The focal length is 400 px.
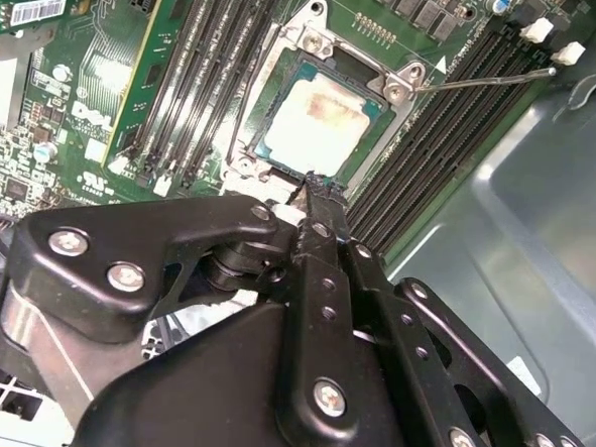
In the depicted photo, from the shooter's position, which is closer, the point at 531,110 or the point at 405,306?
the point at 405,306

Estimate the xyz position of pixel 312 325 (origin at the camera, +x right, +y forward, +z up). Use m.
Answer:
(0.003, 0.076, -0.019)

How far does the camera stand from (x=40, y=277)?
6.3cm

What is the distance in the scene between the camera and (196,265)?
0.355 ft

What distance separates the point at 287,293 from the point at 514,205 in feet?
0.493

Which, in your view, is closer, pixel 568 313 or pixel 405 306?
pixel 405 306

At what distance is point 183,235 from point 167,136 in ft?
0.437

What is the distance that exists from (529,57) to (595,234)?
0.292 feet

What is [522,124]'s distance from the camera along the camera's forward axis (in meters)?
0.210

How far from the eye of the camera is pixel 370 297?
10.2cm

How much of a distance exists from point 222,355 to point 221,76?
0.513ft

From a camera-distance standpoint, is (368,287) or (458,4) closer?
(368,287)

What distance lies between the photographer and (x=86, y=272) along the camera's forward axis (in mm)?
64

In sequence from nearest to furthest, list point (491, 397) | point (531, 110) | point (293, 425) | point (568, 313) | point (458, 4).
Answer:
point (293, 425)
point (491, 397)
point (568, 313)
point (458, 4)
point (531, 110)

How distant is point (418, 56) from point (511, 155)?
2.91 inches

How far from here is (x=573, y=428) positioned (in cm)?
13.1

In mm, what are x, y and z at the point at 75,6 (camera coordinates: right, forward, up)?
(-89, 156, 86)

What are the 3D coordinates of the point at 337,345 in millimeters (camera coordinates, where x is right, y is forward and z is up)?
(7, 75, -23)

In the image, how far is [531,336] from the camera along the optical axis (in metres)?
0.158

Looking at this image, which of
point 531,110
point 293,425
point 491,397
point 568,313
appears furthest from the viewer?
point 531,110

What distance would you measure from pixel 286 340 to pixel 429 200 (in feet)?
0.579

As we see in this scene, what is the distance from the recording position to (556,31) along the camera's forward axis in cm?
17.3

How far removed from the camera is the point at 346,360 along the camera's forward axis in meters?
0.072
